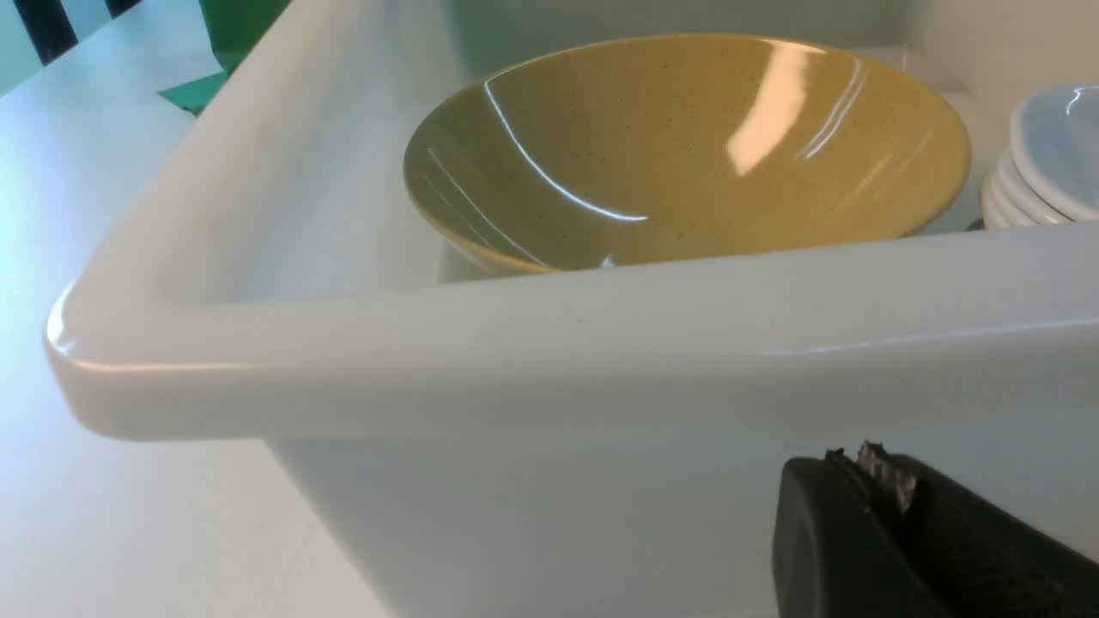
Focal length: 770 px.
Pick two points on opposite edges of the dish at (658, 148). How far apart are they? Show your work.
True size ≈ 20.6 cm
Opposite edges: (404, 172), (960, 121)
Size in the image = sqrt((960 - 404)^2 + (172 - 121)^2) = 558 px
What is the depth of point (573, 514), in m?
0.184
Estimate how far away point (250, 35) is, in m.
0.651
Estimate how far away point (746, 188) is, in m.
0.373
